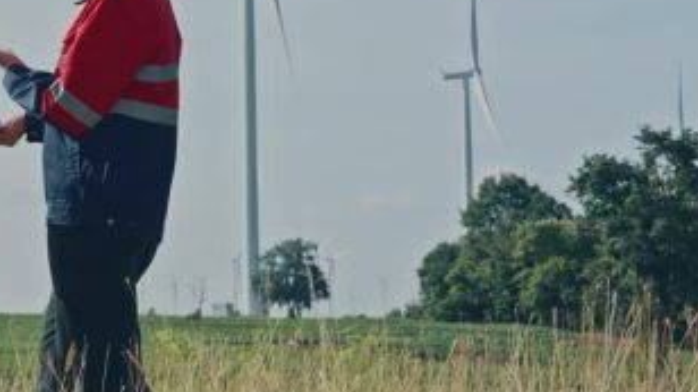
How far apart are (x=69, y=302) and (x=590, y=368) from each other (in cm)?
297

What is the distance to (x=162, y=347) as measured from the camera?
12746mm

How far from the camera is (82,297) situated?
21.6 feet

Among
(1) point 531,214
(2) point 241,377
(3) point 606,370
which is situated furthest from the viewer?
(1) point 531,214

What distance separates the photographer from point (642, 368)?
999cm

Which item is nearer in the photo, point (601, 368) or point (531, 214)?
point (601, 368)

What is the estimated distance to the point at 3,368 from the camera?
1691cm

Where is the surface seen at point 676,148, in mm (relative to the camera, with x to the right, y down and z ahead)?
(8234, -1208, 50062)

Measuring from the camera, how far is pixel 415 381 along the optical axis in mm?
9534

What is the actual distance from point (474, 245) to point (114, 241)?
5955cm

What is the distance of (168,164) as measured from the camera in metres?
6.68

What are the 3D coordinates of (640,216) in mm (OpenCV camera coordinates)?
(7107, 492, 48579)

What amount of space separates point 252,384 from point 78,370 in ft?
6.24

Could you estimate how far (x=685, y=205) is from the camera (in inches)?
1939

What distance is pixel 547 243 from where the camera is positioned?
181ft

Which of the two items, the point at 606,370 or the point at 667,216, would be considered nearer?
the point at 606,370

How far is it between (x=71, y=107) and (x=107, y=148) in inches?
7.5

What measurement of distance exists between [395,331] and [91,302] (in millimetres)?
30483

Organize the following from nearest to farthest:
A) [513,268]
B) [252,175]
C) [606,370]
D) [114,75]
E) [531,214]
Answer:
[114,75], [606,370], [252,175], [513,268], [531,214]

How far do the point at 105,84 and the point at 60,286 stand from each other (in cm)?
72

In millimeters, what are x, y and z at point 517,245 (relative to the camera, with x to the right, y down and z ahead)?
(4730, 1397, 55574)

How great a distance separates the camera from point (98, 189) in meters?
6.48
